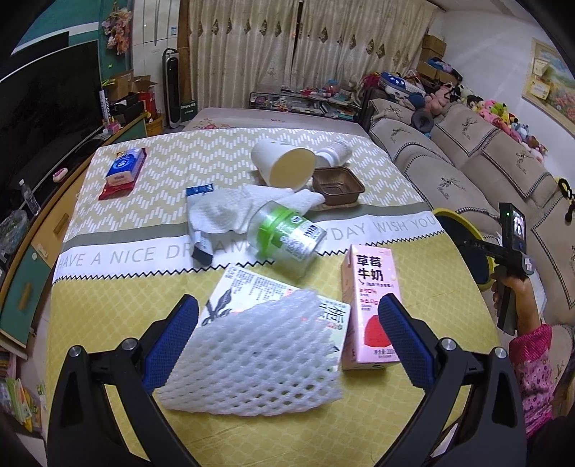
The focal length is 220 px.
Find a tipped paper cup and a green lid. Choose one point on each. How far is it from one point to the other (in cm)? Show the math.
Tipped paper cup: at (284, 165), depth ≈ 27.3 cm
Green lid: at (273, 226), depth ≈ 21.1 cm
Difference across the image ≈ 8.2 cm
Depth difference = 27.3 - 21.1 = 6.2 cm
Straight-line distance = √(difference across the image² + depth difference²) = √(8.2² + 6.2²) = 10.3 cm
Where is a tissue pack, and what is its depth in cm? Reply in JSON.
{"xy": [123, 172], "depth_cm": 27.2}
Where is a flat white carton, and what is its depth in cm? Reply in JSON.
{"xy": [248, 291], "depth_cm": 17.9}
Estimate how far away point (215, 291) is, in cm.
17.5
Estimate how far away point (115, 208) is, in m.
0.256
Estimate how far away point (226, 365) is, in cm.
12.7
